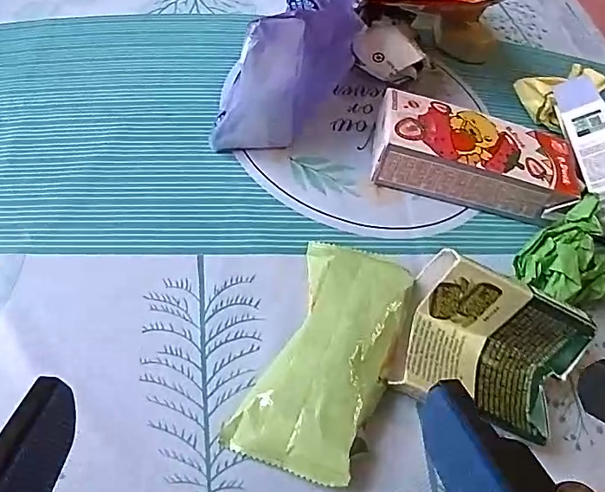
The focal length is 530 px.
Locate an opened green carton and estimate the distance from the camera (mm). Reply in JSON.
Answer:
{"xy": [494, 340], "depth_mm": 269}

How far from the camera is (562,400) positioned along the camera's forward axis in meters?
0.280

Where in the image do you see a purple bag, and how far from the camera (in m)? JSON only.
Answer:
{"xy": [286, 73], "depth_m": 0.296}

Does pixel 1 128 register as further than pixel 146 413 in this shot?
Yes

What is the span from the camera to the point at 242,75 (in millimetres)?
284

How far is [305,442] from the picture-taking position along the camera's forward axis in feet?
0.775

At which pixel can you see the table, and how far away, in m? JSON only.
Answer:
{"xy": [51, 314], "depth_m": 0.261}

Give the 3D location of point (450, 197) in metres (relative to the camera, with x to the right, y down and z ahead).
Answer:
(0.097, -0.032, 0.337)

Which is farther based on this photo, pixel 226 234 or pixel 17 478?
pixel 226 234

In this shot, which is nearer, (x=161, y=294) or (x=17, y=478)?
(x=17, y=478)

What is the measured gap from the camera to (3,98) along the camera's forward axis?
13.22 inches

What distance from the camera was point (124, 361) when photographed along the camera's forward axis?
0.256 m

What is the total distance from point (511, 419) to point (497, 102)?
267 mm

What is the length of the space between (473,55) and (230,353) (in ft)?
1.065

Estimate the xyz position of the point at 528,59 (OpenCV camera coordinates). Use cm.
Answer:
(21.9, -17.6, 45.3)

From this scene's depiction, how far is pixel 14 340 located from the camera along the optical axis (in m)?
0.249

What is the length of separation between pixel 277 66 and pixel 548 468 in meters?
0.274

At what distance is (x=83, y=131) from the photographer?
0.329 m

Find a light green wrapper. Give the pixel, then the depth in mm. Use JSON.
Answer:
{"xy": [320, 359], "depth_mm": 253}

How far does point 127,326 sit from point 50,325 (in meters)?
0.043

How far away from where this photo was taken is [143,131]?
0.336 m

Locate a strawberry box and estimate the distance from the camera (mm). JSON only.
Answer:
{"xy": [468, 165], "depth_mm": 310}
